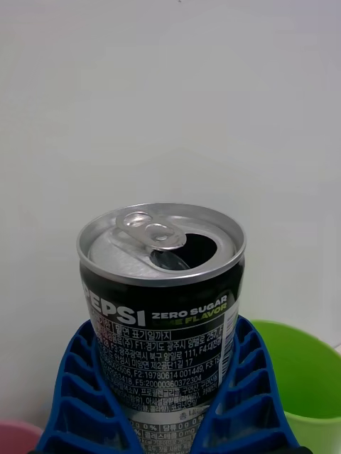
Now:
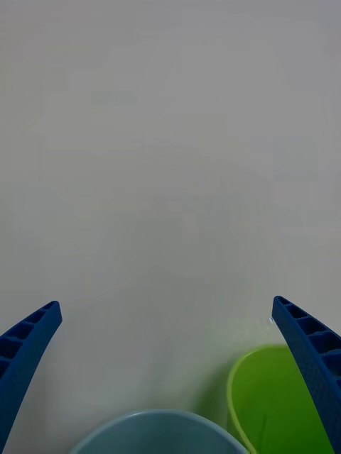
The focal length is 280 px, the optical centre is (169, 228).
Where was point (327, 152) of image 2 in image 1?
[301, 172]
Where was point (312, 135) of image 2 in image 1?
[289, 159]
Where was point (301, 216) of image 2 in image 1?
[279, 219]
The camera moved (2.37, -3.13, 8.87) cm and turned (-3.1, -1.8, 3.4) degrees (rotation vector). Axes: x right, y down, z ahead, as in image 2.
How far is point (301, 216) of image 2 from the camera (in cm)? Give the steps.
Match in image 1: (279, 219)
Lens distortion: small
With the camera's turn undone = (279, 219) rotated by (3.1, 1.8, -3.4) degrees = (289, 197)
Parallax in y = 197 − 216 = -19 px
Pixels from centre = 197 − 228 = -31 px
Depth = (focal length × move down − pixels from centre × move ahead) / parallax = (280 × (-3.13) − (-31) × 8.87) / (-19) = (-876.4 − (-274.97)) / (-19) = -601.43 / (-19) = 31.7 cm
